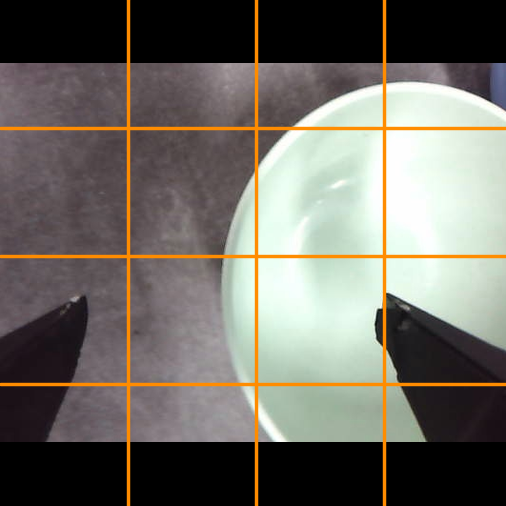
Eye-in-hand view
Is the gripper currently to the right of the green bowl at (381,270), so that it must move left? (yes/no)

no

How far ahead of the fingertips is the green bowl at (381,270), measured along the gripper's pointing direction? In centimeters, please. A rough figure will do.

6

